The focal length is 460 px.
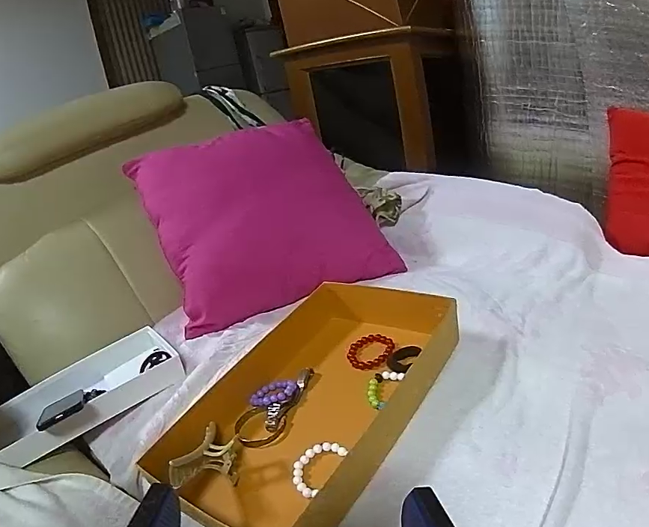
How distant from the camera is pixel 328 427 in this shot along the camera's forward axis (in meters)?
0.47

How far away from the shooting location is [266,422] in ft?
1.60

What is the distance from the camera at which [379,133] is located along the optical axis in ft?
4.06

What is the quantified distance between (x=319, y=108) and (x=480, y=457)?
3.692 ft

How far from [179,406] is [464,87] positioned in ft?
3.67

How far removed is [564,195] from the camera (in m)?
1.17

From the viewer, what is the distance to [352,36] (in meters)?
1.09

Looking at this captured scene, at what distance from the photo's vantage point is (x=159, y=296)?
76.0cm

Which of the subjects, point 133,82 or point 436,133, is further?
point 133,82

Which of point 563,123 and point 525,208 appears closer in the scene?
point 525,208

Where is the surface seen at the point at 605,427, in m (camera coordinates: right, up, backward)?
(0.300, -0.151, -0.394)

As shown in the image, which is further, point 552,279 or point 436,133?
point 436,133

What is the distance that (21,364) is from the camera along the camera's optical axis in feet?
2.15

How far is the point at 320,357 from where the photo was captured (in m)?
0.59

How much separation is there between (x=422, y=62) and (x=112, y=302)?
0.93m

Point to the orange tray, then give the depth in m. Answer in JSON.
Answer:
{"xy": [437, 353], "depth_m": 0.501}

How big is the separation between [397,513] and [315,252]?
1.545 ft

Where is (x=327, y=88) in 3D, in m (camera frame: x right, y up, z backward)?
(0.016, 0.506, -1.258)
